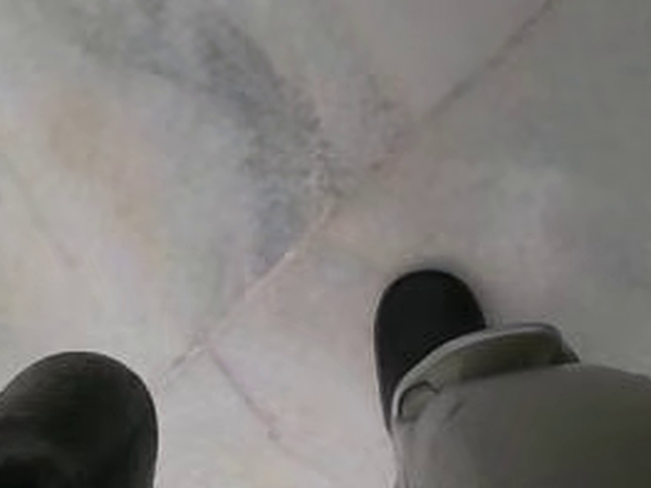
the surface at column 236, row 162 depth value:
59.2 cm.
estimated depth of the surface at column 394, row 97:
58.3 cm.
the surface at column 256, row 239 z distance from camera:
59.3 cm.
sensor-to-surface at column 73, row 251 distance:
60.3 cm.
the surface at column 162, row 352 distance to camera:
60.0 cm.
